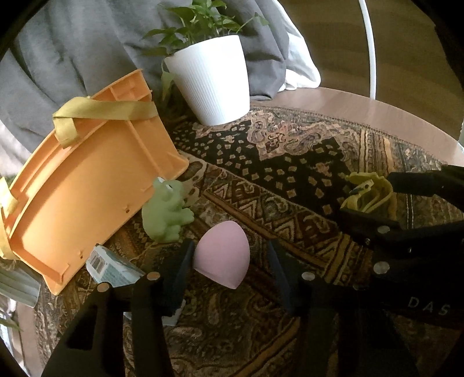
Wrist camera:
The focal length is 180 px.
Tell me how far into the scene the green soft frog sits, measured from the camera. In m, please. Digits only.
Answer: 0.15
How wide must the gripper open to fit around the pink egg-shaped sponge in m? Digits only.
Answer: 0.04
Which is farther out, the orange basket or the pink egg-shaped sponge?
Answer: orange basket
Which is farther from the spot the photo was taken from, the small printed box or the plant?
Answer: plant
